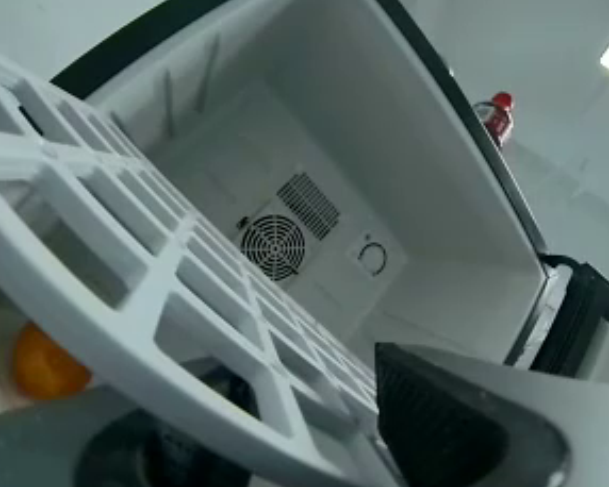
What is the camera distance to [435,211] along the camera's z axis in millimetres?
343

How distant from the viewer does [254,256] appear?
0.376m

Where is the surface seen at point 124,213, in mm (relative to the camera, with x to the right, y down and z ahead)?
(-58, -8, 96)

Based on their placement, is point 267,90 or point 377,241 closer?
point 267,90

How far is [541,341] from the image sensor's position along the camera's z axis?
0.270 meters

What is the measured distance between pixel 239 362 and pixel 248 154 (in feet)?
1.031

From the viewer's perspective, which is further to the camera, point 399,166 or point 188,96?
point 399,166

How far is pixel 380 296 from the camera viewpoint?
45.7 centimetres

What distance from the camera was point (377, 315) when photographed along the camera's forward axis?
43.6cm

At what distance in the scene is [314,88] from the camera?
31.1 centimetres

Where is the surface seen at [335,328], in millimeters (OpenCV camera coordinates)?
(41, 116, 437)

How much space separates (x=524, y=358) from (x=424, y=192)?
197 millimetres

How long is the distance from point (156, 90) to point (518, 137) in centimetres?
292.6

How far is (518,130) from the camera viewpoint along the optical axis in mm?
2238

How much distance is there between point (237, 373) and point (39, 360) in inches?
8.53

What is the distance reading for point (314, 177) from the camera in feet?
1.318

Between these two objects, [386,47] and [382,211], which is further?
[382,211]
